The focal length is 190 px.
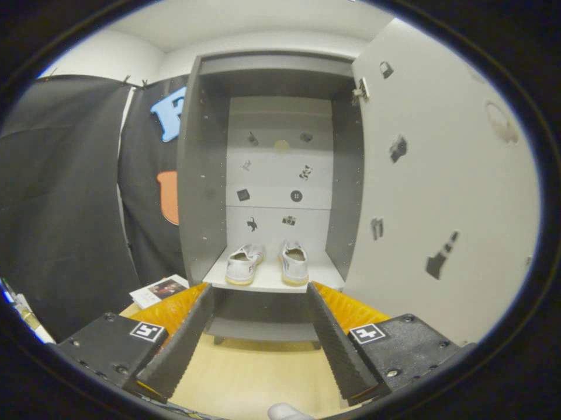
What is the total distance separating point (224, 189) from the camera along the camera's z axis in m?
0.592

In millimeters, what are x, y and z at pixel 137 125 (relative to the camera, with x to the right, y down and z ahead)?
(-792, -575, 760)

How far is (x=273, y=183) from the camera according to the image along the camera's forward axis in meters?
0.615

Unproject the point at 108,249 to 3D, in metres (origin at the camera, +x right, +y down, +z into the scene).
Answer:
(-0.876, 0.229, 0.667)

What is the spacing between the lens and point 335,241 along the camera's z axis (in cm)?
56.0

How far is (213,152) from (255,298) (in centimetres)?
54.4

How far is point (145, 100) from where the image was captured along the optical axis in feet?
2.461

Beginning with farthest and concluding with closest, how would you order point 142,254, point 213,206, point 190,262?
point 142,254, point 213,206, point 190,262

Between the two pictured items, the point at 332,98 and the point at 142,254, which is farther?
the point at 142,254

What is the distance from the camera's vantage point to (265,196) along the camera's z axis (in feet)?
2.037

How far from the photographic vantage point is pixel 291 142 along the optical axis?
0.599 meters

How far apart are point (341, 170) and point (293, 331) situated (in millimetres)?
541

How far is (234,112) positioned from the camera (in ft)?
1.890

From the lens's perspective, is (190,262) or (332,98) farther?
(332,98)

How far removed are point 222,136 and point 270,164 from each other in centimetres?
18.7

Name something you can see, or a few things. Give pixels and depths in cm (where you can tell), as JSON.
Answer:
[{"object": "cabinet door", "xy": [440, 186]}, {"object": "shoes", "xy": [296, 268], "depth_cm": 42.4}, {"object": "shoe cabinet", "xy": [199, 175], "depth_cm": 39.2}]

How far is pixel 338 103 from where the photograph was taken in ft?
1.606

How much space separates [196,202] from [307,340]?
490mm
